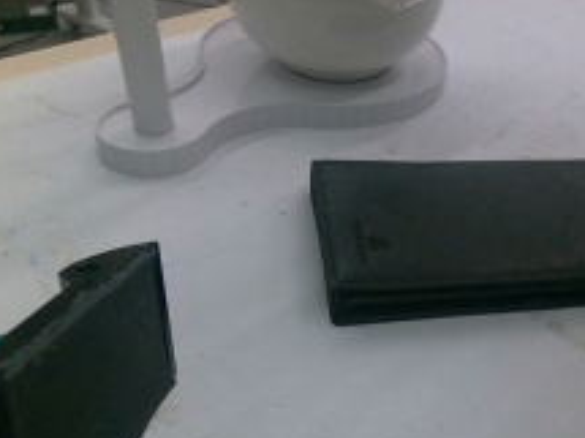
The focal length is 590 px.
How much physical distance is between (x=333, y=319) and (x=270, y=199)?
0.088m

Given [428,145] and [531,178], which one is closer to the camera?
[531,178]

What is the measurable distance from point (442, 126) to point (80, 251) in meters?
0.218

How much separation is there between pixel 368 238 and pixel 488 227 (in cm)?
5.6

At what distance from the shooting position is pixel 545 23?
519mm

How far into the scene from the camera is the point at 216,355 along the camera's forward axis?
0.743 ft

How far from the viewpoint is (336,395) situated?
21.0 centimetres

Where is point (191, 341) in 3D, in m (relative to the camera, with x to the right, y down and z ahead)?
(-0.037, 0.047, 0.232)

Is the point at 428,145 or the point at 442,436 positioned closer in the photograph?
the point at 442,436

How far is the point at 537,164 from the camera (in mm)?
297

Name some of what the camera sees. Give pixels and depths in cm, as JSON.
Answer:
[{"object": "wallet", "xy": [507, 229], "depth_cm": 25.4}, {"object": "white bowl", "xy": [338, 1], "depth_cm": 32.1}]

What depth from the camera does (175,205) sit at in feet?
0.983

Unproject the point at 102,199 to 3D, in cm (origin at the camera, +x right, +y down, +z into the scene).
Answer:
(-8.9, -0.8, 30.3)

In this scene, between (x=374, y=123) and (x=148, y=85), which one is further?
(x=374, y=123)

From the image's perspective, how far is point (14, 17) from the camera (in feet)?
6.742

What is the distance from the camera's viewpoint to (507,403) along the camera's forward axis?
0.204m

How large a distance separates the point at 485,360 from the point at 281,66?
0.246m

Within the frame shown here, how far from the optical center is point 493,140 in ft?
1.161
